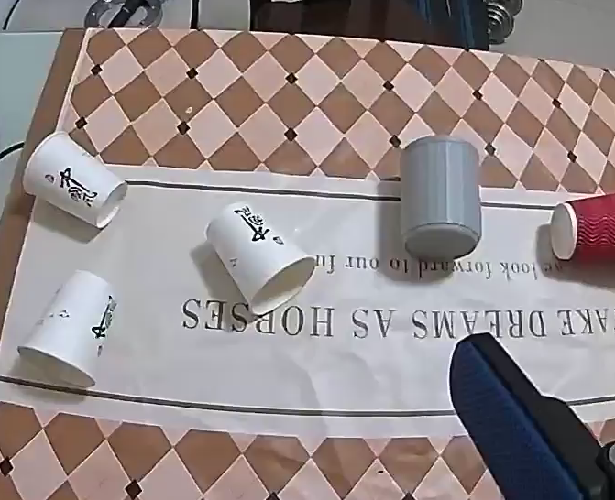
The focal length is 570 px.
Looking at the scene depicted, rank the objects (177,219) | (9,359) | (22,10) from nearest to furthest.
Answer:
(9,359) → (177,219) → (22,10)

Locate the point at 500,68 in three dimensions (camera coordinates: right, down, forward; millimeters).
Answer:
(274, -239, 718)

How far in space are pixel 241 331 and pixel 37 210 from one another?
0.839 ft

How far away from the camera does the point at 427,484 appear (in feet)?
1.600

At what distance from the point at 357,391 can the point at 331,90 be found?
35.8 cm

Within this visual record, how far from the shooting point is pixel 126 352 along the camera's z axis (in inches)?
19.87

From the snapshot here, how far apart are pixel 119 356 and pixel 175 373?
0.181ft

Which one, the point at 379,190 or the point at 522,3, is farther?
the point at 522,3

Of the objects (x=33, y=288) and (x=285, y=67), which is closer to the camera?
(x=33, y=288)

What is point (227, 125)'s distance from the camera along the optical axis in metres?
0.627

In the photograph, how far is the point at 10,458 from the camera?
44.4 centimetres

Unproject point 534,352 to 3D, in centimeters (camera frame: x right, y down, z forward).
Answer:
(24.0, 11.2, 55.4)

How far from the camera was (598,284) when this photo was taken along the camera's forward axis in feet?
1.957

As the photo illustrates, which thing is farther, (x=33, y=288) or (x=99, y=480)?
(x=33, y=288)

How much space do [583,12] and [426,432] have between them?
82.81 inches

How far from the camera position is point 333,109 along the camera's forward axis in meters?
0.654

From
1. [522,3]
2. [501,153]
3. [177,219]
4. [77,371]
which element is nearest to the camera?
[77,371]

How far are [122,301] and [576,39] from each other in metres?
1.998

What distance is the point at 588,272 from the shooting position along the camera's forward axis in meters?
0.600

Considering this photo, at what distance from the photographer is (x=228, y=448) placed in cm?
48.2

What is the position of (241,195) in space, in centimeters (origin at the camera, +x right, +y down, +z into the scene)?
(-6.9, -5.7, 59.0)

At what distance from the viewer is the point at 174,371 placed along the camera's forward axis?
1.656 feet

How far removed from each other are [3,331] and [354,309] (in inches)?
13.66
